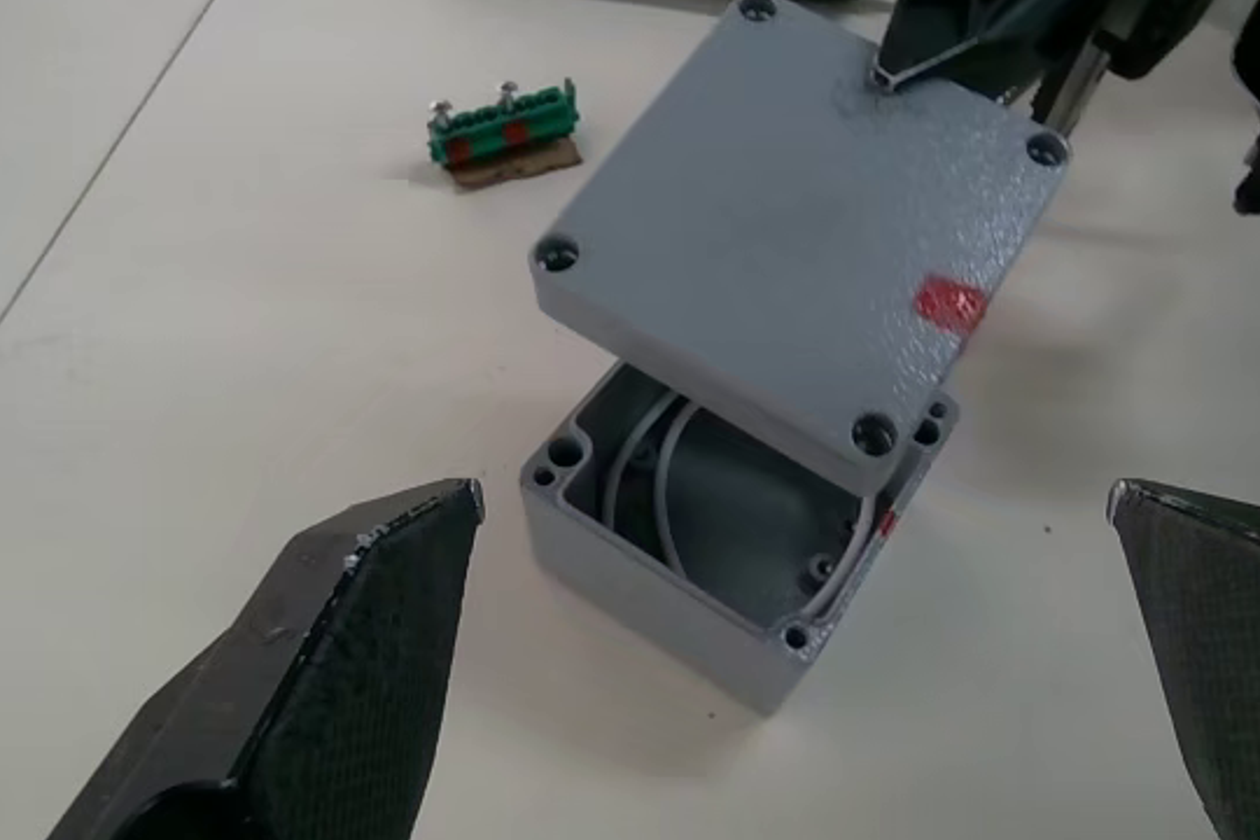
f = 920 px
1. From this photo, how wide is the shallow square grey plastic lid near <792, 243>? Use centimetres. Say it as you would aloud.
Seven centimetres
